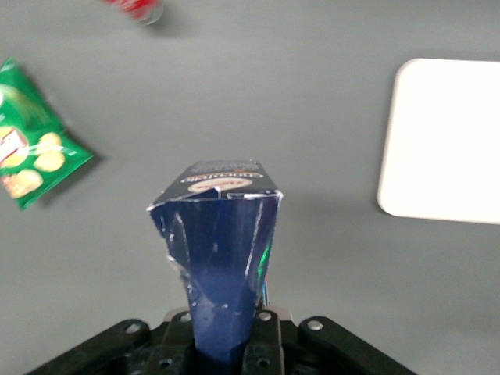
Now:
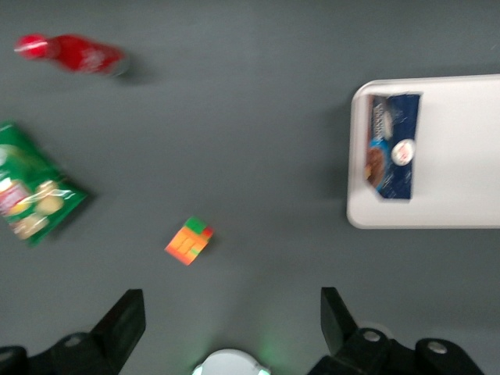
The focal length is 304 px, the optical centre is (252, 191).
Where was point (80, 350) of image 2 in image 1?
on the gripper
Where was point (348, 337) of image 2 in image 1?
on the gripper
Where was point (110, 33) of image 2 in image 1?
out of view
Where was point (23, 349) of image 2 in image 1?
on the gripper
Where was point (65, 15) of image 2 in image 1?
out of view
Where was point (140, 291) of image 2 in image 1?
on the gripper
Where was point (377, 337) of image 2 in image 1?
on the gripper
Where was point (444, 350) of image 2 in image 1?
on the gripper
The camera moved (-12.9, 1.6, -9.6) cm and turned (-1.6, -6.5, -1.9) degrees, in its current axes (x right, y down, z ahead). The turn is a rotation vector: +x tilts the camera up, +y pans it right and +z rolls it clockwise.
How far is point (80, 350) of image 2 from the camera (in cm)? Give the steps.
Same point in image 1: it moves with the camera, so can't triangulate
Depth by eye ≈ 9.9 cm
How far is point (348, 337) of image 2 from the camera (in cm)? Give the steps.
Same point in image 1: it moves with the camera, so can't triangulate
Depth by eye ≈ 10.7 cm
